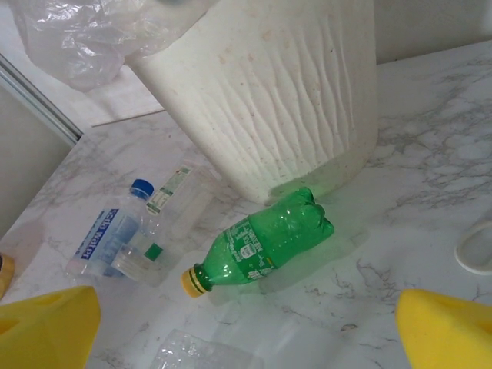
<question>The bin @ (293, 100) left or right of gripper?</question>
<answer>Right</answer>
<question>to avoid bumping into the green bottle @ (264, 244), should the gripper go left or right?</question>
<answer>Left</answer>
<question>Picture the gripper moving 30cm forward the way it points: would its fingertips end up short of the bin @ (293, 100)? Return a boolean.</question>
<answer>False</answer>
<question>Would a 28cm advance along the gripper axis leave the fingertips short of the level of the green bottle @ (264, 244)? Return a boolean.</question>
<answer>False</answer>
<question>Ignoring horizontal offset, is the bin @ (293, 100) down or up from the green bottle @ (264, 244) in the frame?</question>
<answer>Up</answer>
